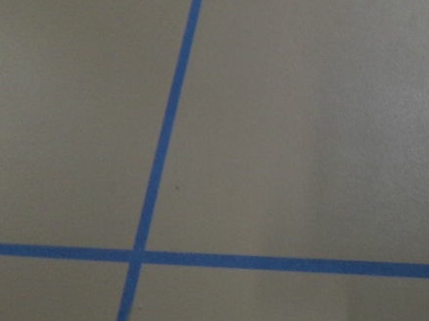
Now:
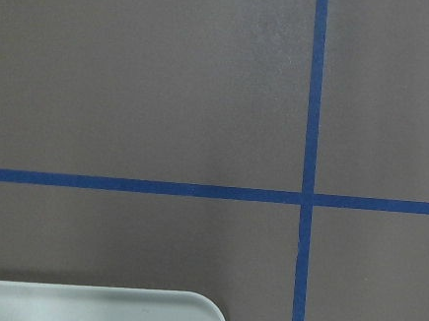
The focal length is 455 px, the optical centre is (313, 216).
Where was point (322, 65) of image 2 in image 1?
out of view
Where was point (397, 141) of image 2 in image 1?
out of view
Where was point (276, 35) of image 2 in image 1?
out of view
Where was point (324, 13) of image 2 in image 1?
out of view
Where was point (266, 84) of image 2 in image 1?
out of view
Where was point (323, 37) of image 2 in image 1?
out of view
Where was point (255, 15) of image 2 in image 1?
out of view
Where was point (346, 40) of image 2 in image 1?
out of view
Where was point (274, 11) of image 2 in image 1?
out of view
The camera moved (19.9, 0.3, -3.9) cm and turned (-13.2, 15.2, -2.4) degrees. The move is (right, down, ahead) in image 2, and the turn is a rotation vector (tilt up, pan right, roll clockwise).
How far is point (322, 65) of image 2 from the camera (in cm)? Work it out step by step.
In image 1: out of view, so can't triangulate
Estimated depth ≈ 38.8 cm
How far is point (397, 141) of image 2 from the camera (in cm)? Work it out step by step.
In image 1: out of view, so can't triangulate
Estimated depth ≈ 38.9 cm
